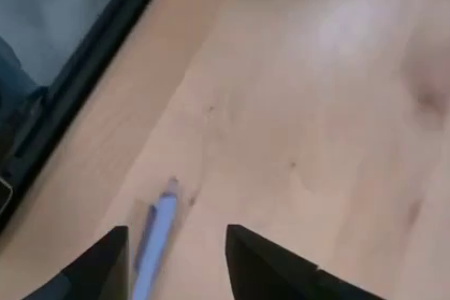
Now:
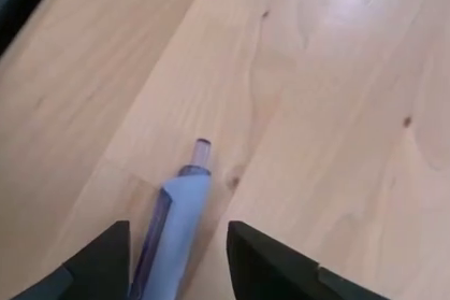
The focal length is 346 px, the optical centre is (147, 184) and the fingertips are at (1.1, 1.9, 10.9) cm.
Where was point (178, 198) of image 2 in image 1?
[159, 210]
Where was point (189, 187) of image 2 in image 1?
[166, 205]
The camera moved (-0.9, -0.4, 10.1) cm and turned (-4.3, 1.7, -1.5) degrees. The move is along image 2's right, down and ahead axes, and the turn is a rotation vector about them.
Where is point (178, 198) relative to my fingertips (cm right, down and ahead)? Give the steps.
In image 1: (159, 210)
Lens distortion: small
Corrected for the turn = (159, 210) rotated by (4.3, -1.7, 1.5) degrees = (148, 184)
Disparity in x = 148 − 178 = -30 px
Pixels from centre = 148 − 147 = 1 px
Depth = (focal length × move right − pixels from centre × move ahead) / disparity = (346 × (-0.9) − 1 × 10.1) / (-30) = (-311.4 − 10.1) / (-30) = -321.5 / (-30) = 10.7 cm
Right of the camera = (x − centre x) × depth / focal length = (178 − 147) × 10.7 / 346 = 1.0 cm
Down from the camera = (y − centre y) × depth / focal length = (198 − 184) × 10.7 / 346 = 0.4 cm
From the fingertips = (right, down, depth) − fingertips = (1.0, 0.4, 10.7) − (1.1, 1.9, 10.9) = (-0.1, -1.5, -0.2) cm
Between the fingers? maybe
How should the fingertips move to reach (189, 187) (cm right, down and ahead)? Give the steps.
In image 1: (166, 205)
Lens distortion: small
Corrected for the turn = (166, 205) rotated by (4.3, -1.7, 1.5) degrees = (155, 179)
Disparity in x = 155 − 189 = -34 px
Pixels from centre = 155 − 147 = 8 px
Depth = (focal length × move right − pixels from centre × move ahead) / disparity = (346 × (-0.9) − 8 × 10.1) / (-34) = (-311.4 − 80.8) / (-34) = -392.2 / (-34) = 11.5 cm
Right of the camera = (x − centre x) × depth / focal length = (189 − 147) × 11.5 / 346 = 1.4 cm
Down from the camera = (y − centre y) × depth / focal length = (187 − 184) × 11.5 / 346 = 0.1 cm
From the fingertips = (right, down, depth) − fingertips = (1.4, 0.1, 11.5) − (1.1, 1.9, 10.9) = (0.3, -1.8, 0.6) cm
Between the fingers? maybe
